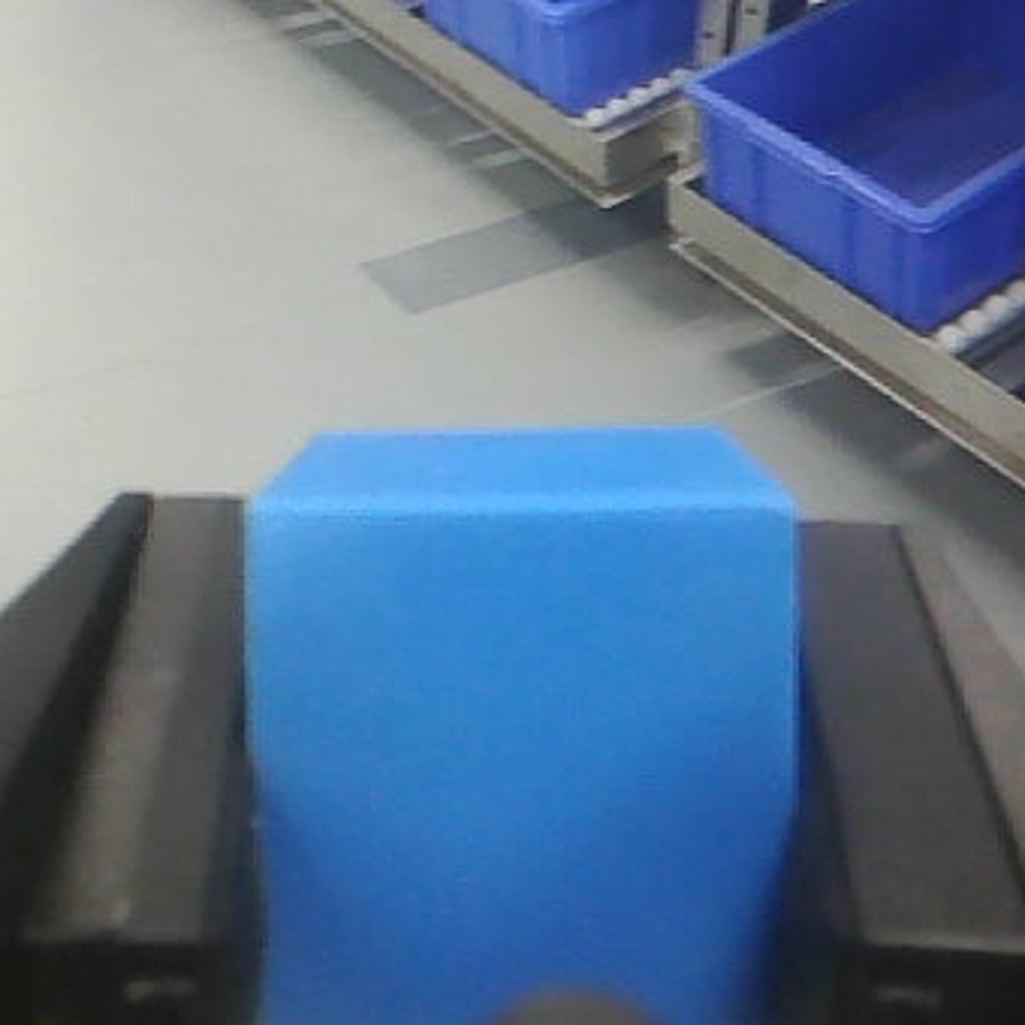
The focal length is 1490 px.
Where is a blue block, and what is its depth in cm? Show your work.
Position in the image: (526, 637)
Edges: (518, 431), (527, 989)
Span in the image = sqrt((527 - 518)^2 + (989 - 431)^2) = 558 px
True span ≈ 3.7 cm
Depth = focal length * true span / span in the image = 1490 * 3.7 / 558 = 9.9 cm
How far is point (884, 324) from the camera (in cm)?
143.9
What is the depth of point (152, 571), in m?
0.10
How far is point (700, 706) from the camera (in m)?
0.10
